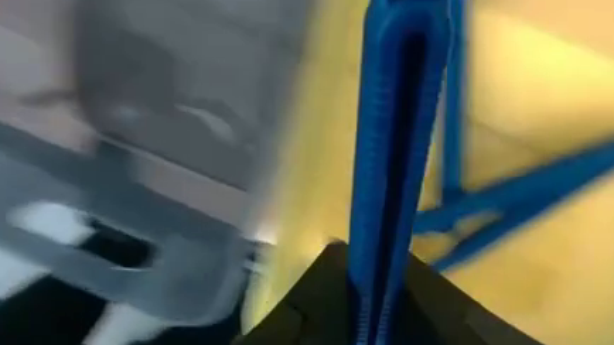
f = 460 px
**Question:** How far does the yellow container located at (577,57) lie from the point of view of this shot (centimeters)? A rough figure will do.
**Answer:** 16

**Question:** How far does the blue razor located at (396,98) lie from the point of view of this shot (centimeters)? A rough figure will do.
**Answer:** 6

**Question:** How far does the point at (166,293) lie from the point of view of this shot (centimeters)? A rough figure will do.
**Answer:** 17

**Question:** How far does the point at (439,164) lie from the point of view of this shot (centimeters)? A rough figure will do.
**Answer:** 19

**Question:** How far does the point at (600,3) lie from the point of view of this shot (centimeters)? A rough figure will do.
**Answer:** 16

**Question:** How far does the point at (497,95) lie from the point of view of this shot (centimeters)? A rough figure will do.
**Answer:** 18

